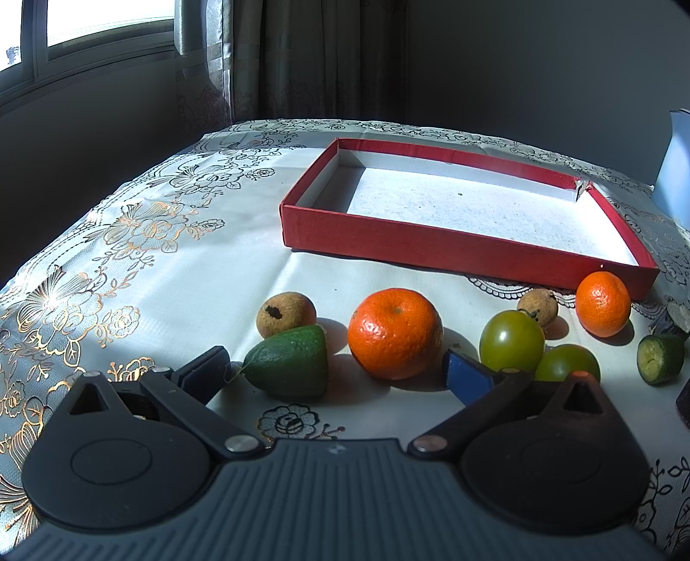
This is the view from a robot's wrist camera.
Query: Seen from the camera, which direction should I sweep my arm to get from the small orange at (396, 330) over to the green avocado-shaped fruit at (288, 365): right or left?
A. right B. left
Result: B
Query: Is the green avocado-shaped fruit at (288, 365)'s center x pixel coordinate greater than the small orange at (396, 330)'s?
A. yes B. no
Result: B
